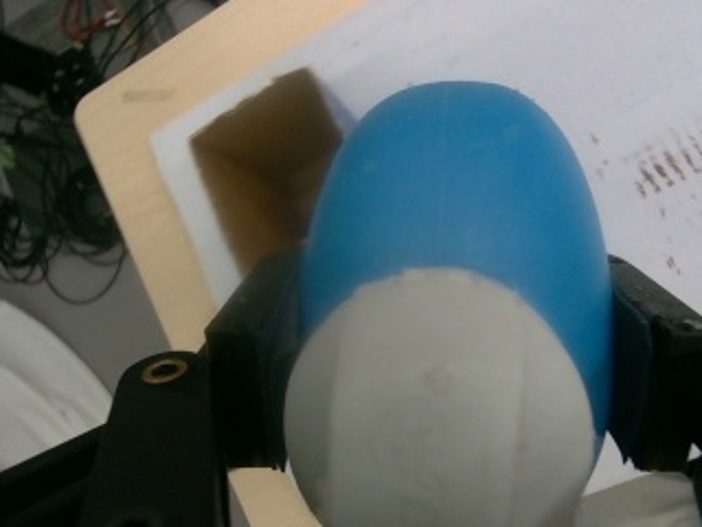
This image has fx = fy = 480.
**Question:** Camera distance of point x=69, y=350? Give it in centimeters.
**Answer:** 138.3 centimeters

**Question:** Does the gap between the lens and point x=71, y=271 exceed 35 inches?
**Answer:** yes

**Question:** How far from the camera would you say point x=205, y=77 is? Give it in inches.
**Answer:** 20.6 inches

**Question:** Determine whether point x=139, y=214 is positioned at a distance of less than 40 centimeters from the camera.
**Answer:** no

